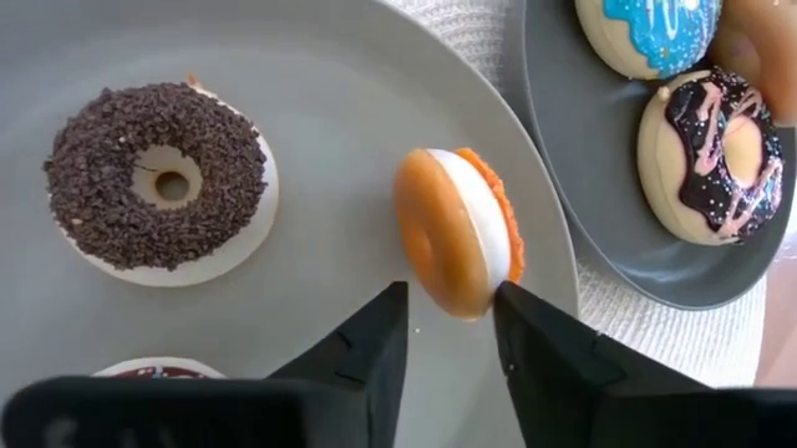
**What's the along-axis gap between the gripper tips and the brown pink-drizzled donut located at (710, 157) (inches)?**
3.0 inches.

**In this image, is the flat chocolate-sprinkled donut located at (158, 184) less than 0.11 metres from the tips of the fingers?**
Yes.

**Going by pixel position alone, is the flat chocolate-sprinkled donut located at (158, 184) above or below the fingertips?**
Above.

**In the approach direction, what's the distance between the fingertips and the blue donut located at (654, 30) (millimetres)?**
85 millimetres.

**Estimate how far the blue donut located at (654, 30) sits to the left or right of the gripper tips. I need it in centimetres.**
9.3 centimetres right.

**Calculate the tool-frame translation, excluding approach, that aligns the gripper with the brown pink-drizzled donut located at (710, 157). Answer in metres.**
0.122 metres right, 0.025 metres up.

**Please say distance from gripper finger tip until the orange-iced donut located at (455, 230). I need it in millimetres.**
21 millimetres.

